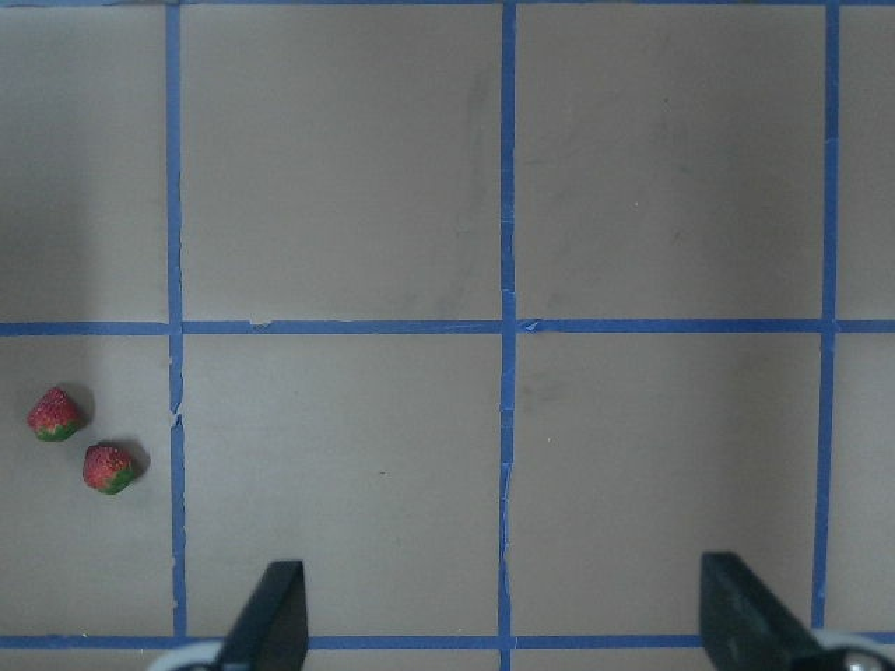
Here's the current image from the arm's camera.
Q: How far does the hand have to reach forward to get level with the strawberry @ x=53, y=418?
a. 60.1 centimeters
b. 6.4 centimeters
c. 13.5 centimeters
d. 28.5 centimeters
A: d
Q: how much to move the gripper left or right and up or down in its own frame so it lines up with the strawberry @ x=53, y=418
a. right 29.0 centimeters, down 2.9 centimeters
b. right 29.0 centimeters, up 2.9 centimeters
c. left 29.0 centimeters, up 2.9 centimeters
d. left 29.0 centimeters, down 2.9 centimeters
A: d
